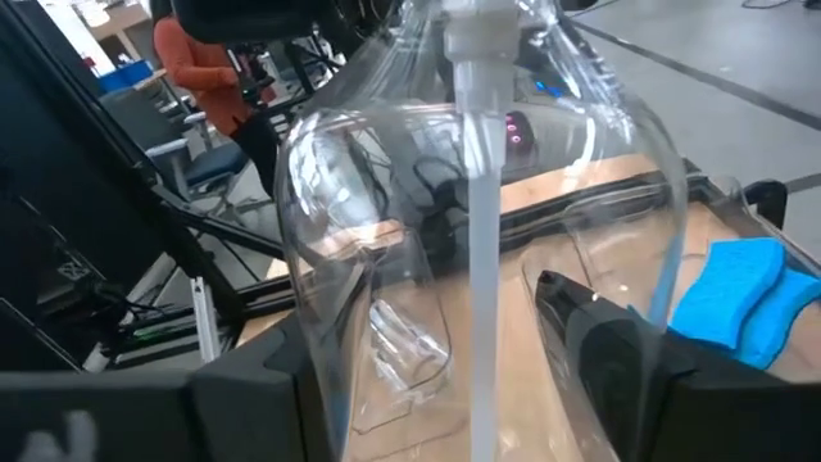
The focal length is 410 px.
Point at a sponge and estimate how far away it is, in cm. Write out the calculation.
Position in the image: (745, 261)
Edge pixels: (702, 272), (756, 301)
Size in pixels = √((756 − 702)² + (301 − 272)²) = 61 px
Physical size ≈ 5.5 cm
Depth = focal length × physical size ÷ size in pixels = 410 × 5.5 ÷ 61 = 37.0 cm
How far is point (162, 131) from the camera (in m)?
3.07
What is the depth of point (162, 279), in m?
3.40
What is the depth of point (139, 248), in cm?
330.0
